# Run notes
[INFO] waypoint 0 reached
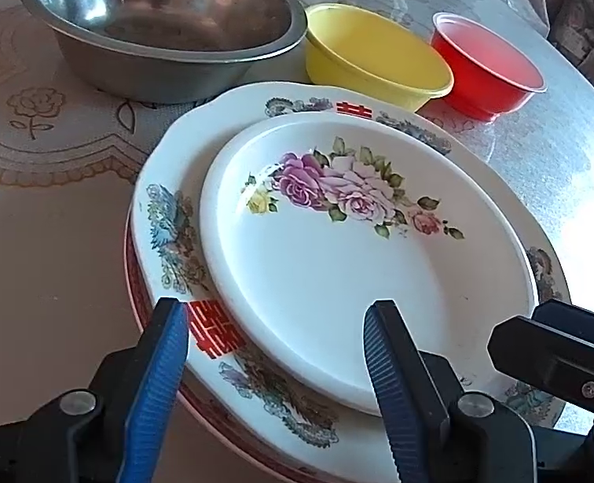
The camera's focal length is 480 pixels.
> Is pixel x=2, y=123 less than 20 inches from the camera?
Yes
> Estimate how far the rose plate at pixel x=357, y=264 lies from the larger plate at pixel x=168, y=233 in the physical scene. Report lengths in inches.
3.3
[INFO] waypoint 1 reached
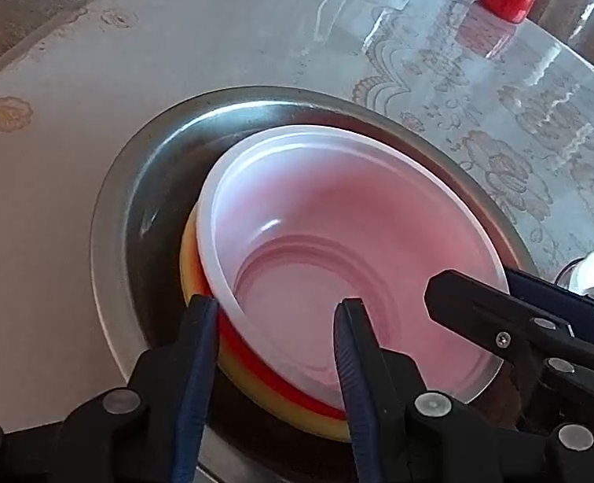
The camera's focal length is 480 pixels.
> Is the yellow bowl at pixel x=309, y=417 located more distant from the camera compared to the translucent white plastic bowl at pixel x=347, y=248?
No
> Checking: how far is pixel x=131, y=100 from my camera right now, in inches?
9.2
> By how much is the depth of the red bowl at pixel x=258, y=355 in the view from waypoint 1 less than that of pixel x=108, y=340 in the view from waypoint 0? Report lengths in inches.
1.7
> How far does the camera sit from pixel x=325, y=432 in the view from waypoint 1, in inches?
4.8
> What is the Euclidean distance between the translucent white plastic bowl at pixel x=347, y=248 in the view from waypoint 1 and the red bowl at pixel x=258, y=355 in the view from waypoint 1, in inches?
3.7
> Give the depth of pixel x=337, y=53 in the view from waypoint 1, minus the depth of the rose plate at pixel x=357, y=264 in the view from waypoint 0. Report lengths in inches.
5.8
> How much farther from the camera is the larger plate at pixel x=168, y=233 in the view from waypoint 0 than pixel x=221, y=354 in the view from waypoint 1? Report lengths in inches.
1.2
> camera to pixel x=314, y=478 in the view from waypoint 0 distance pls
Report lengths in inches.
4.8
